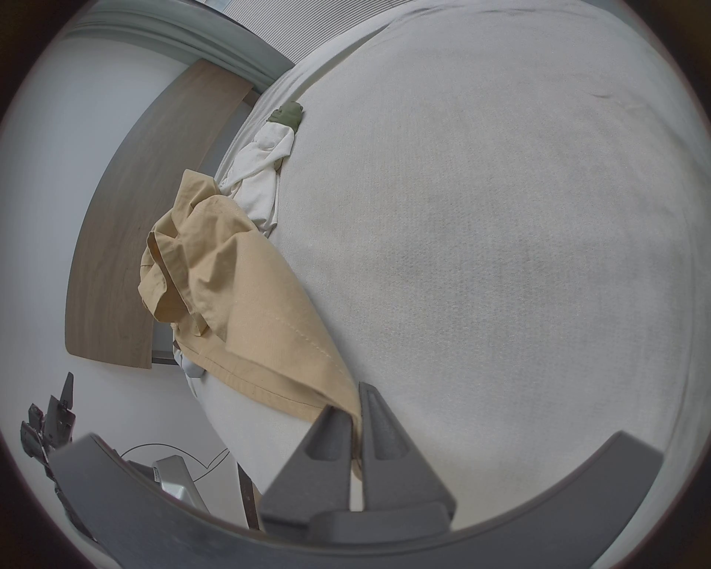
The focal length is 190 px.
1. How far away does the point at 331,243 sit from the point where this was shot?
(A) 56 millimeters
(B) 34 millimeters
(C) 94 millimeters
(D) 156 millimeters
D
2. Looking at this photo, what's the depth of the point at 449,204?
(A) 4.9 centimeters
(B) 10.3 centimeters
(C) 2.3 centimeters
B
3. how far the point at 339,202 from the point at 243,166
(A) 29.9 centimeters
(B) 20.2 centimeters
B
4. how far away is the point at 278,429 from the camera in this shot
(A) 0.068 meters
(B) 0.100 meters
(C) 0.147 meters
C
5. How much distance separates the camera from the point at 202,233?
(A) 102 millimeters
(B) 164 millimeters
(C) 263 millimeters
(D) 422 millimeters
B
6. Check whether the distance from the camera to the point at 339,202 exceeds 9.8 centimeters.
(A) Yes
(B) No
A
